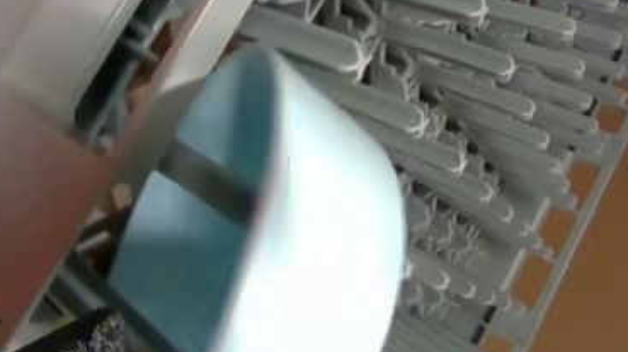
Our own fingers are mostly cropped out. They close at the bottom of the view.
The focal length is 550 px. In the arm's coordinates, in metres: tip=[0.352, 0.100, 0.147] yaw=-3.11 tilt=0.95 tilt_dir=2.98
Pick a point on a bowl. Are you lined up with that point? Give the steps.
Bowl: at (305, 254)
Going straight down, the gripper lands at: (277, 266)
Error right in the image ≈ 0.007 m
Error up in the image ≈ -0.002 m
Image right, in the arm's axes = (cos(yaw), sin(yaw)) = (cos(-3.11), sin(-3.11)) = (-1.000, -0.032)
Image up, in the arm's axes = (-sin(yaw), cos(yaw)) = (0.032, -1.000)
Move = error right · image right + error up · image up = 0.007 · (-1.000, -0.032) + (-0.002) · (0.032, -1.000) = (-0.007, 0.002) m
Goal = tip + move = (0.352, 0.100) + (-0.007, 0.002) = (0.345, 0.102) m
Distance to move = √((-0.007)² + 0.002²) = 0.007 m
Lined up (within 0.02 m)? 0.007 < 0.02, so yes
